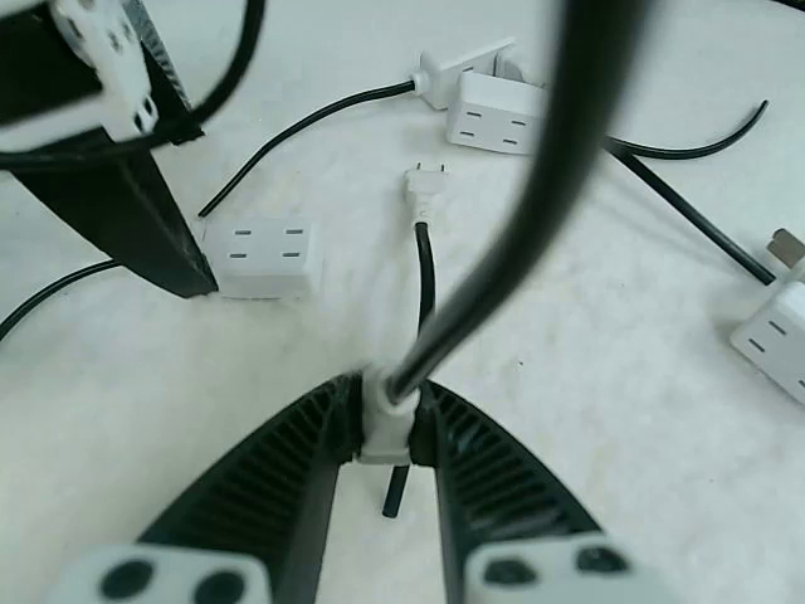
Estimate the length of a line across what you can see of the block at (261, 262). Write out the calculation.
True size ≈ 3.3 cm
Edges: (260, 218), (262, 298)
Size in pixels = sqrt((262 - 260)^2 + (298 - 218)^2) = 80 px
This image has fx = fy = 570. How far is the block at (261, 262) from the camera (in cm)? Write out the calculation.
Depth = focal length * true size / size in pixels = 570 * 3.3 / 80 = 23.5 cm
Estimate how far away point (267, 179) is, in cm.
26.7
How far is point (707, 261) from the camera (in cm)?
24.9
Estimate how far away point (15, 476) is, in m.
0.20
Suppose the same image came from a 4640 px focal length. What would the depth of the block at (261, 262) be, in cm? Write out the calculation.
Depth = focal length * true size / size in pixels = 4640 * 3.3 / 80 = 191.4 cm
